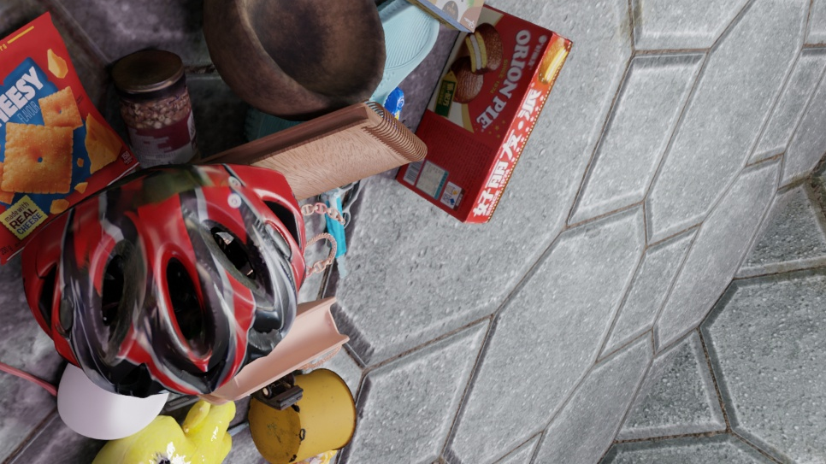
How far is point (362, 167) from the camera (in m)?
0.90
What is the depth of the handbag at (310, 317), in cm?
84.2
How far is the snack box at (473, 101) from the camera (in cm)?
91.8
